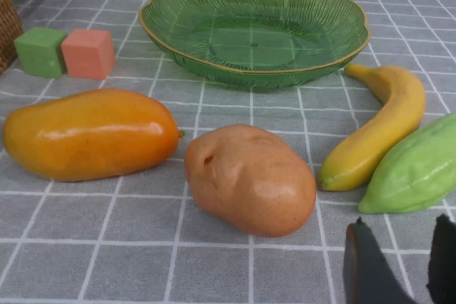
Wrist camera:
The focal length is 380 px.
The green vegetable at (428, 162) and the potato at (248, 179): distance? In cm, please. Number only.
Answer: 12.7
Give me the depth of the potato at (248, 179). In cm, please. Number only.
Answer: 21.9
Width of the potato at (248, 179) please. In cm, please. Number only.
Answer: 8.9
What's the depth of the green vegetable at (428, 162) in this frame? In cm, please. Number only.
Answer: 25.9
